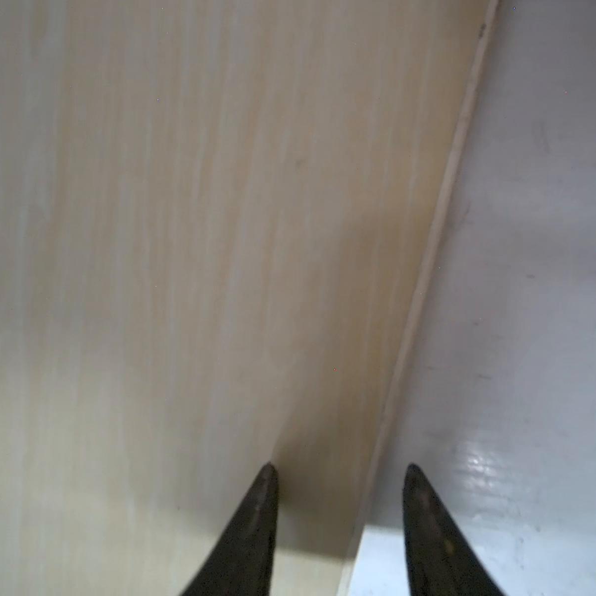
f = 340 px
[request] Relative to my gripper, is the board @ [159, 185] on the left or the right? Answer in a sentence.
[reply] In this image, the board sits on the gripper's left.
[request] Is it an upward or downward move in the gripper's image to point at the board? Answer in a sentence.
[reply] To face the board head-on, the arm should shift in its camera frame up.
[request] Camera-to-board range? In mm, please. Answer in a sentence.
[reply] The photo places the board at a depth of 86 millimetres.
